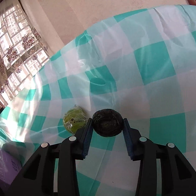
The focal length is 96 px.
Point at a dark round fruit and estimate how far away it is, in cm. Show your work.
Pixel: (107, 125)
Edges: (91, 122), (123, 122)
Size in pixels = 123 - 91 = 32 px
Real size ≈ 3.7 cm
Distance = focal length * real size / size in pixels = 96 * 3.7 / 32 = 11.1 cm
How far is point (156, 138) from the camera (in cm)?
11.4
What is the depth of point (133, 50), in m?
0.133
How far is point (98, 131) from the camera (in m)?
0.112
